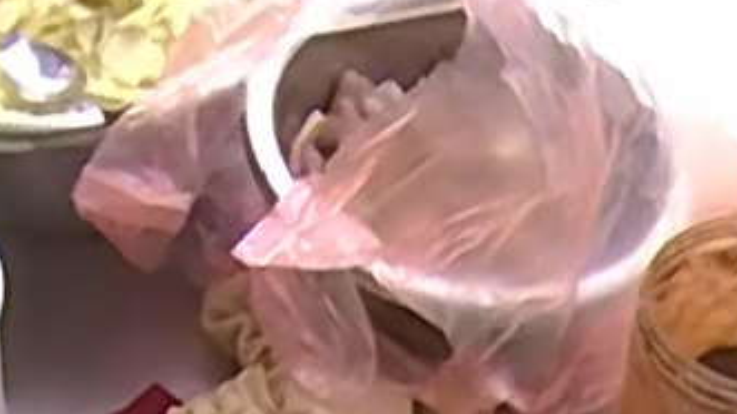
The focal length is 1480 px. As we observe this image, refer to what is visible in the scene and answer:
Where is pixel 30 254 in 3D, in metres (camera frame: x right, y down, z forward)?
(-0.164, 0.023, 0.715)

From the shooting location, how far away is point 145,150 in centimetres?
60.8

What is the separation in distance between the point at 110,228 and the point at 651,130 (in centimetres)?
21.8

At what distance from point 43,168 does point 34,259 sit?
6.8 centimetres

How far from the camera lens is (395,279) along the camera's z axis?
1.768 feet

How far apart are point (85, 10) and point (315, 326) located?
0.299m

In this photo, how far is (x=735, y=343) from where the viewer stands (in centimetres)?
58.4

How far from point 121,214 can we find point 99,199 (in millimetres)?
15

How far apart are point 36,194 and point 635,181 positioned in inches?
11.49

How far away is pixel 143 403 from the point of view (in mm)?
616

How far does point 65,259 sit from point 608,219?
0.296 m

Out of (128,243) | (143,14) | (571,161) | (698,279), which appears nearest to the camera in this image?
(571,161)

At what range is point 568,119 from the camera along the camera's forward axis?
1.688ft

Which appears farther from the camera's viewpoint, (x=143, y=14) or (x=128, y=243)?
(x=143, y=14)

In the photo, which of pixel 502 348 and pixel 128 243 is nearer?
pixel 502 348

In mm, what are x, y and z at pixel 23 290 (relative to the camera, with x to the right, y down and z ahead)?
(-167, 40, 709)

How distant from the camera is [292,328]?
0.543 meters

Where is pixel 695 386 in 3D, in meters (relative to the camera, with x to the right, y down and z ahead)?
(0.110, 0.060, 0.497)

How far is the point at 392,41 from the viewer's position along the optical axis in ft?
2.278

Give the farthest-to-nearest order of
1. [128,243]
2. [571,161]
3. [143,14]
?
1. [143,14]
2. [128,243]
3. [571,161]

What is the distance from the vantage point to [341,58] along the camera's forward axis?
68.4 cm

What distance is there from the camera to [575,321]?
552 mm
